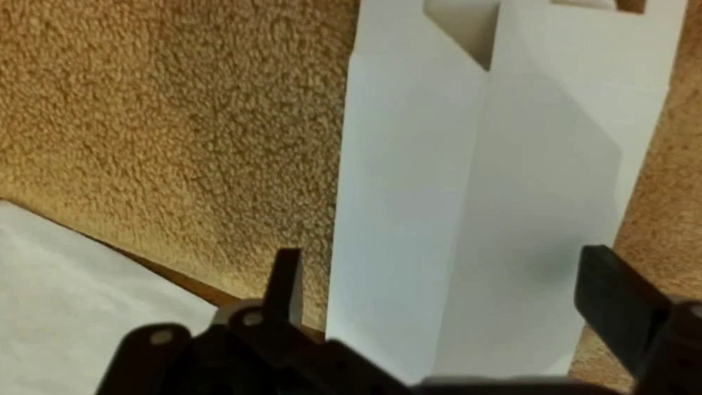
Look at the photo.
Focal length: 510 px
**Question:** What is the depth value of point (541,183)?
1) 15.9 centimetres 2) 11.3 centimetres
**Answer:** 1

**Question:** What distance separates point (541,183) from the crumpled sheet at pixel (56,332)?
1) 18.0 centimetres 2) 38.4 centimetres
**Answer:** 1

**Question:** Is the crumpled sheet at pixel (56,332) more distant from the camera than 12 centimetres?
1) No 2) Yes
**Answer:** 2

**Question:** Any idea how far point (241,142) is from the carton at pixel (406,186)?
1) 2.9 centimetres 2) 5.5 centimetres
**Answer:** 2

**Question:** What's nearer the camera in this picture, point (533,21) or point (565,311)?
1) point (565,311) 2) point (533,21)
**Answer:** 2

